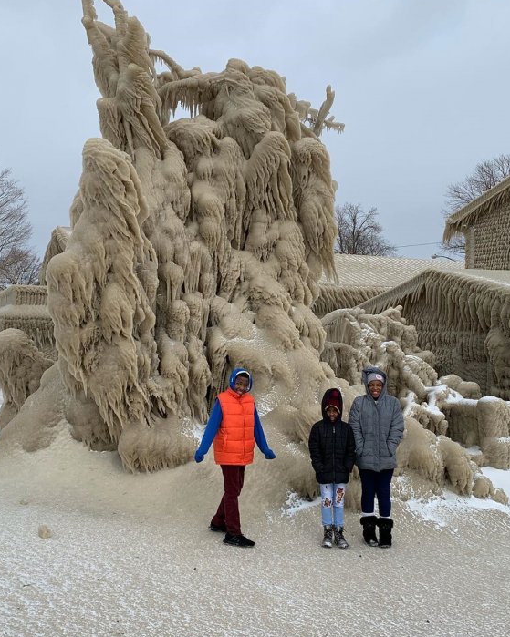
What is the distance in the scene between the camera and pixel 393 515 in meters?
5.10

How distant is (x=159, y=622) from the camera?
10.2ft

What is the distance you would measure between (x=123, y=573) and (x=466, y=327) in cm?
872

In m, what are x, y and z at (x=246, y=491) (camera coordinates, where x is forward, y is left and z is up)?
(5.24, 0.07, -1.48)

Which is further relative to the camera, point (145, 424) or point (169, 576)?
point (145, 424)

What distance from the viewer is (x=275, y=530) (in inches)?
188

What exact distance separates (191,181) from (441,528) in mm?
4134

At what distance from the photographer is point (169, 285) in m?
5.88

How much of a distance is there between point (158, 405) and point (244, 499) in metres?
1.20

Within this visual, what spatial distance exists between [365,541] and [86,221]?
3.57 m

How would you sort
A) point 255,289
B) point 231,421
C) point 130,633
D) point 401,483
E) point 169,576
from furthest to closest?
point 255,289 > point 401,483 > point 231,421 > point 169,576 > point 130,633

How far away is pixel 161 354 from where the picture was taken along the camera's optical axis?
18.9 ft

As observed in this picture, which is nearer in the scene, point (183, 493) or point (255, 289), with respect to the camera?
point (183, 493)

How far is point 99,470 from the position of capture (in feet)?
18.2

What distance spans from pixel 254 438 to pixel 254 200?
3031 mm

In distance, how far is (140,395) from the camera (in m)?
5.47

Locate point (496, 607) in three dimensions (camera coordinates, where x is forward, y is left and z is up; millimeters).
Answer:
(3520, -1386, -1658)

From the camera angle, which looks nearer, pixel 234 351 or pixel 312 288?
pixel 234 351

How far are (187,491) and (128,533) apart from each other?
78 cm

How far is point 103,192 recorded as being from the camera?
17.8 ft

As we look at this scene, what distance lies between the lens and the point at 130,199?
544 centimetres

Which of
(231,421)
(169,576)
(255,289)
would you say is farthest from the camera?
(255,289)

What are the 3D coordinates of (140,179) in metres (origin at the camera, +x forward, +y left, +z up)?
(6.14, 1.14, 1.39)
